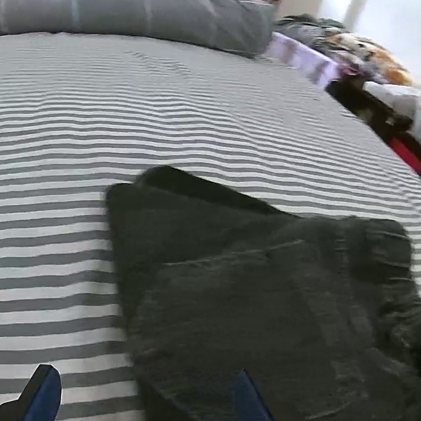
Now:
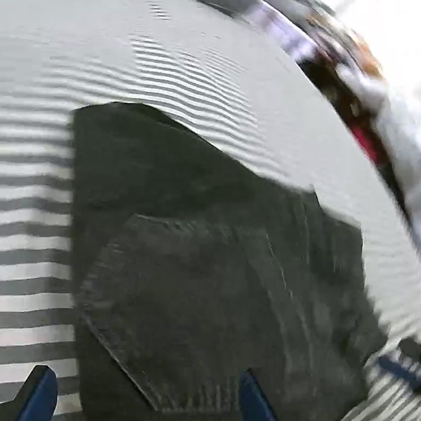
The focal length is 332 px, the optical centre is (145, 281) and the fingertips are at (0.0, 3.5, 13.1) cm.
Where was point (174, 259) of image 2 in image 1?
[208, 294]
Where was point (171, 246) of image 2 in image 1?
[203, 283]
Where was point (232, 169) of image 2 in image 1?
[263, 212]
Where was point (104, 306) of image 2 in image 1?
[150, 353]
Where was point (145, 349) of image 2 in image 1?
[191, 382]
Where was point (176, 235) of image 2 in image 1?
[207, 271]
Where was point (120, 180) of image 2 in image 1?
[154, 241]
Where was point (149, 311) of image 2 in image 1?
[190, 346]
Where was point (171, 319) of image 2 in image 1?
[212, 349]
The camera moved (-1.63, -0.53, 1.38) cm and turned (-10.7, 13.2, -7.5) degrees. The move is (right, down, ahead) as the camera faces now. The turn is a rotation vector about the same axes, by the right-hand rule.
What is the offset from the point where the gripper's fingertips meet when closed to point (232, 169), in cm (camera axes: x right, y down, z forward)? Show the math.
Same point in image 1: (263, 212)
Lens distortion: too large to triangulate
Estimated depth: about 24.4 cm
Right of the camera: about 6.8 cm
Down from the camera: about -8.8 cm
Offset = (right, down, depth) - fingertips = (6.8, -8.8, 24.4) - (0.0, 3.5, 13.1) = (6.8, -12.3, 11.3) cm
Between the fingers? no
